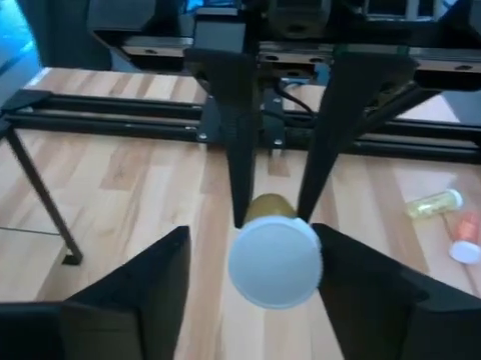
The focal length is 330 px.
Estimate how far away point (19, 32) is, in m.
2.620
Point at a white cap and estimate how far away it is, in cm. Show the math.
Position in the image: (275, 263)
Endpoints: (228, 262), (322, 262)
Apparent size = 322 - 228 = 94 px
Actual size ~ 2.6 cm
Depth = focal length * actual size / apparent size = 330 * 2.6 / 94 = 9.1 cm
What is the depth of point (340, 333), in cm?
8.5
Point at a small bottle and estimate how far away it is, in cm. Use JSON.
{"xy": [444, 201], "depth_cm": 39.5}
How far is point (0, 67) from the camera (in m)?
2.228
